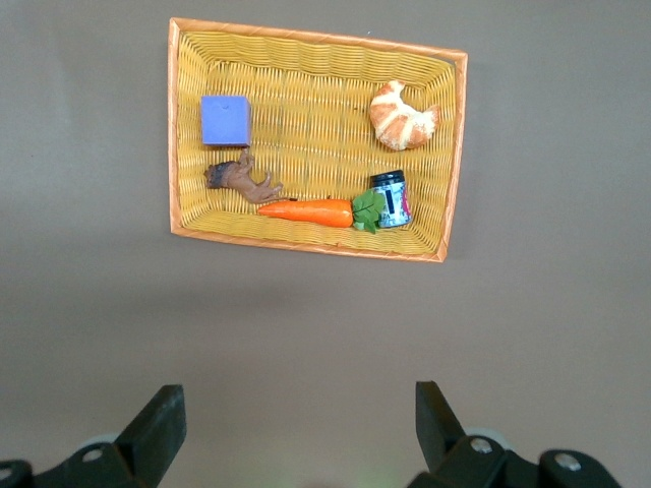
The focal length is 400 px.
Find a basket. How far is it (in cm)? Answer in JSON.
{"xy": [310, 83], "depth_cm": 57.6}
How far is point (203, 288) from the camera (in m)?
0.620
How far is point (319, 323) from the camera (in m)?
0.631
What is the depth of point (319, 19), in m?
0.568
